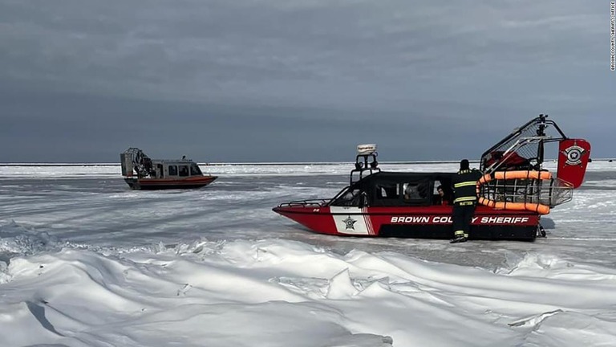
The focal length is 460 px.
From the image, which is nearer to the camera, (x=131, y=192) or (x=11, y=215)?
(x=11, y=215)

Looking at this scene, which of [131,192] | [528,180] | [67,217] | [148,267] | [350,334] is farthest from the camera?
[131,192]

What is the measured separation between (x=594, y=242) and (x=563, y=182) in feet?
3.69

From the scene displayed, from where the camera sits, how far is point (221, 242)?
21.1 feet

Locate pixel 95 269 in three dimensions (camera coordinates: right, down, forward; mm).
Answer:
(-1944, 878, 4238)

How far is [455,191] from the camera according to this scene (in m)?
8.02

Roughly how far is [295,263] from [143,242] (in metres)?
4.02

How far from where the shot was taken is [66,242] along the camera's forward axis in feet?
26.6

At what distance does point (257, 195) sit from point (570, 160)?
1158 cm

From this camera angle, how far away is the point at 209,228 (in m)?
9.85

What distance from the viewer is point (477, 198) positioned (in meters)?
8.28

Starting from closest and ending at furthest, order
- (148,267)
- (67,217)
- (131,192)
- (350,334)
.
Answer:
1. (350,334)
2. (148,267)
3. (67,217)
4. (131,192)

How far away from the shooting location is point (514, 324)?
11.0ft

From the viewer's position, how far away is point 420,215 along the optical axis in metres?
8.36

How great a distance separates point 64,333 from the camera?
2.95 metres

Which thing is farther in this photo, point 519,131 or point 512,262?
point 519,131

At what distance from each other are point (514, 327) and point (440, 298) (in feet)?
2.27

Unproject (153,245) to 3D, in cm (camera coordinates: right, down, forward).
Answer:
(-255, 119, 764)

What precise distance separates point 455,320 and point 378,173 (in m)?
5.31

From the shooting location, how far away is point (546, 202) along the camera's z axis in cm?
814

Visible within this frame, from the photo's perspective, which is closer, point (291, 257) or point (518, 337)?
point (518, 337)

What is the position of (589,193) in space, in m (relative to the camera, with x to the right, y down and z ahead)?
(10.15, 0.71, 16.70)

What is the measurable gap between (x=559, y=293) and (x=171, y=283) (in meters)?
3.49
